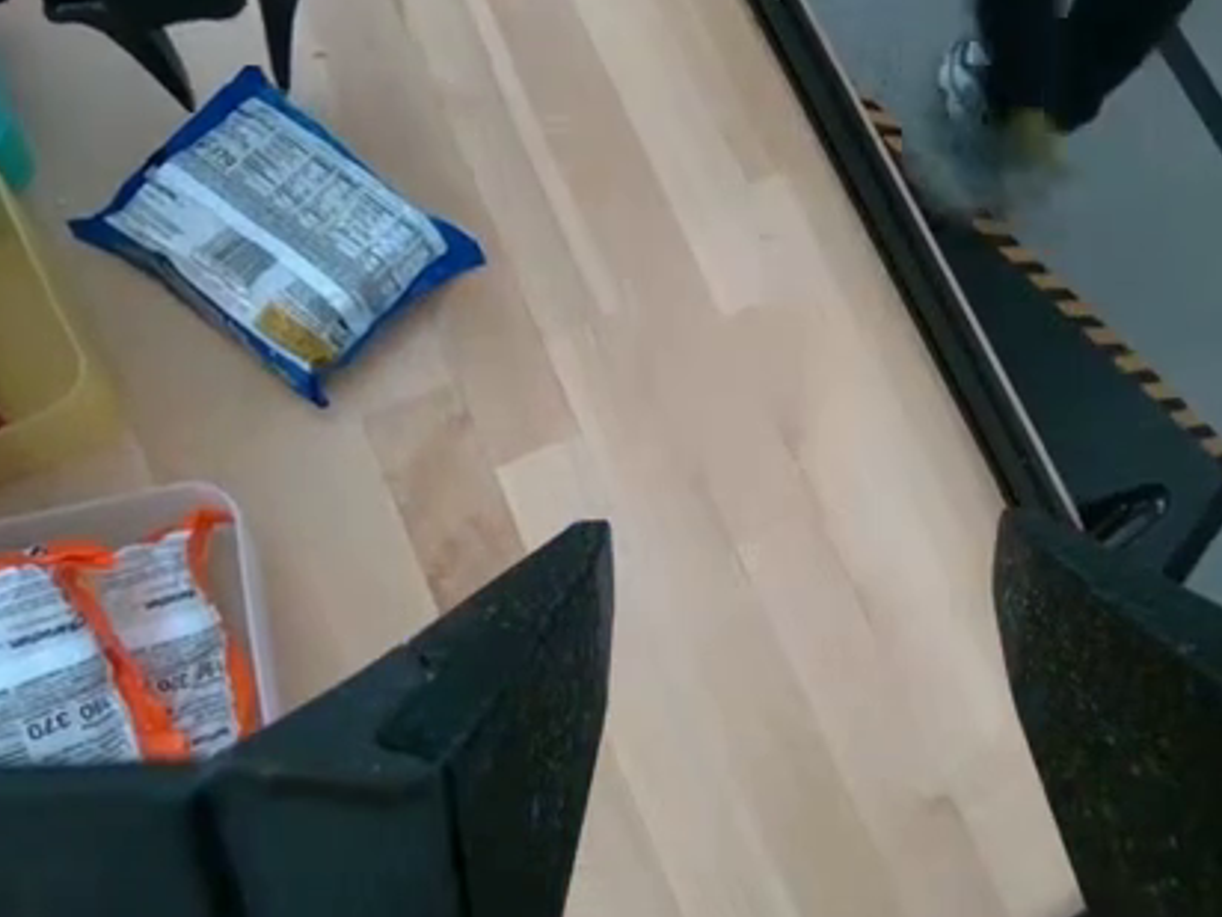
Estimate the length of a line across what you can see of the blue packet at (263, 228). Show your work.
Actual size ≈ 12.5 cm
Endpoints: (162, 149), (381, 321)
Apparent size = √((381 − 162)² + (321 − 149)²) = 278 px
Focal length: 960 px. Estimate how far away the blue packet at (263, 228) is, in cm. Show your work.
Distance from the camera = focal length × actual size / apparent size = 960 × 12.5 / 278 = 43.2 cm
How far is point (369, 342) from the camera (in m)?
0.470
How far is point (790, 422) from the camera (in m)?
0.507
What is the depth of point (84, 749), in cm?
33.9
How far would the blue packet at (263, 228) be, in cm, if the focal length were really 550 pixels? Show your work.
Distance from the camera = focal length × actual size / apparent size = 550 × 12.5 / 278 = 24.7 cm
